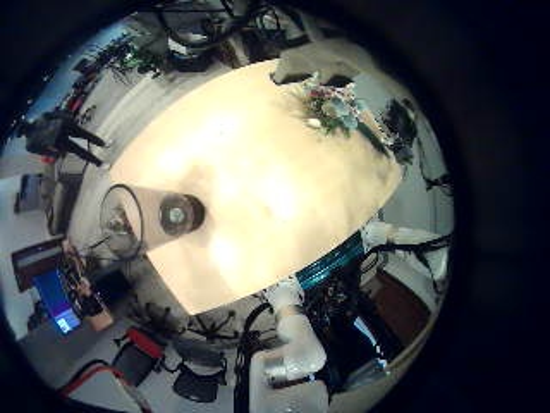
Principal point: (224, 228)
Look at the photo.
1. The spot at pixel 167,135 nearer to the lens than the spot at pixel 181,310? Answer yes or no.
yes
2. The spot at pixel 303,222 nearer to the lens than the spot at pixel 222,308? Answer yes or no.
yes
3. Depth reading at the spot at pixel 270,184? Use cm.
35.1 centimeters
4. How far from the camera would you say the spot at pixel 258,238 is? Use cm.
38.2 centimeters
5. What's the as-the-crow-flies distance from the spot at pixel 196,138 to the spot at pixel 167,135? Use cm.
12.3 centimeters
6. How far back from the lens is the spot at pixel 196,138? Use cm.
36.1 centimeters
